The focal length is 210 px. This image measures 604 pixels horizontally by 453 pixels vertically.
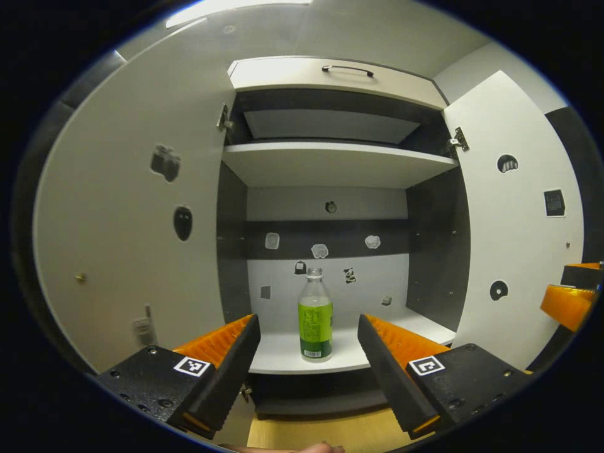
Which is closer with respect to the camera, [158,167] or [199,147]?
[158,167]

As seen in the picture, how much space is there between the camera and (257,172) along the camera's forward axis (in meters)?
0.423

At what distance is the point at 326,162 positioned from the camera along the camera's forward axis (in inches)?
14.63

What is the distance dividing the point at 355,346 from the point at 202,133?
514 mm

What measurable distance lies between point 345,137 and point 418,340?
0.601m

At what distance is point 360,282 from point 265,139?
557 millimetres

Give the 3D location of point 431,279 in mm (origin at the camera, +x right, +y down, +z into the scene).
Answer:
(335, 154, 425)

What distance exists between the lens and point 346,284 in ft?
1.752

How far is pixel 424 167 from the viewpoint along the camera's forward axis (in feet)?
1.200

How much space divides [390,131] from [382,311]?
614mm

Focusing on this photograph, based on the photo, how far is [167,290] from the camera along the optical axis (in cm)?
14.8

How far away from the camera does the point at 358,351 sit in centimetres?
32.7

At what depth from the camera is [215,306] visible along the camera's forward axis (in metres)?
0.252

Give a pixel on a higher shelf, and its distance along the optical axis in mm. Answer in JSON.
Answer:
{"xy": [335, 160], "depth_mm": 365}

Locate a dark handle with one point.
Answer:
(348,69)

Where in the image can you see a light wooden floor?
(316, 434)

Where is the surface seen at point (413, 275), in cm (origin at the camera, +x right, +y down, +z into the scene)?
(33.2, 16.8, 52.2)

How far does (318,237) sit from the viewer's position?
1.756ft

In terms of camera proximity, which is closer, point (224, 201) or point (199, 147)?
point (199, 147)

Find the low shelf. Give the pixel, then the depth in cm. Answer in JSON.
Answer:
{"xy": [285, 355], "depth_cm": 32.5}

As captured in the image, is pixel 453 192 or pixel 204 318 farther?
pixel 453 192
